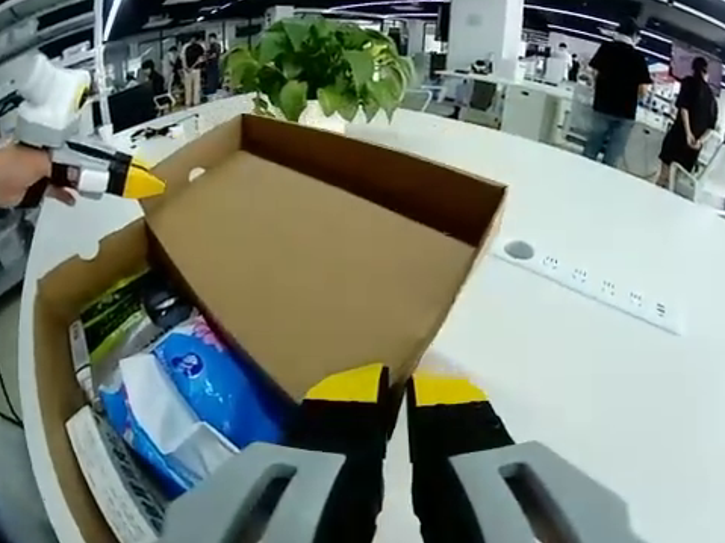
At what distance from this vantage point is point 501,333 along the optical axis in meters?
0.276

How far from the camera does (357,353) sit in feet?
0.519

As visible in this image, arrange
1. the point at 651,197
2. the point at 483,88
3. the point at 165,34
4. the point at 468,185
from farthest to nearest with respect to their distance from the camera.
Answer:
the point at 165,34, the point at 483,88, the point at 651,197, the point at 468,185

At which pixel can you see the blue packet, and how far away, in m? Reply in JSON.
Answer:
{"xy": [214, 383], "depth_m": 0.161}

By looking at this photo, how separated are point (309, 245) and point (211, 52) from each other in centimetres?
611.4

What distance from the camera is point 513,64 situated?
274.3 centimetres

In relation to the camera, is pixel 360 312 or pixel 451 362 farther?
pixel 451 362

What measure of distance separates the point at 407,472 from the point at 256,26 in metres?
7.455

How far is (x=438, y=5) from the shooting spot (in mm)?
4202

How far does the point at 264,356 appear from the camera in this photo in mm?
163

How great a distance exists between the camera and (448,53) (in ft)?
14.146

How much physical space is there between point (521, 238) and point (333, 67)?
0.422 meters

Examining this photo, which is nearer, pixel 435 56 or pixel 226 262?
pixel 226 262

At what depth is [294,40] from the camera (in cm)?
40.0

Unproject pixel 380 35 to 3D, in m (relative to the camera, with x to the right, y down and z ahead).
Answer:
(0.024, -0.432, 0.470)

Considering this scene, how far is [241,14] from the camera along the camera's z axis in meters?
4.607

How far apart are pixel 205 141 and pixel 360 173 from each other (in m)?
0.184

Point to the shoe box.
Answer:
(59, 310)

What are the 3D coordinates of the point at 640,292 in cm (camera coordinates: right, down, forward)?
(34.9, 4.2, 29.0)
